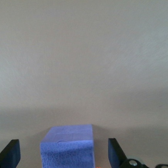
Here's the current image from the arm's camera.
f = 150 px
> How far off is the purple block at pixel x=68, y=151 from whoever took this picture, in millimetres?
148 mm
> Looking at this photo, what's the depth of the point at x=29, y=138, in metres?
0.218 m
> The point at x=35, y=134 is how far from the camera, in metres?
0.218 m
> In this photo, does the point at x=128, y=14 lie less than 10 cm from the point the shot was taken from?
No
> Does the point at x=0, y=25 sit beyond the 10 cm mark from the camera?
Yes
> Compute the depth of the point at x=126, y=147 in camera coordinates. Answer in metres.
0.215 m
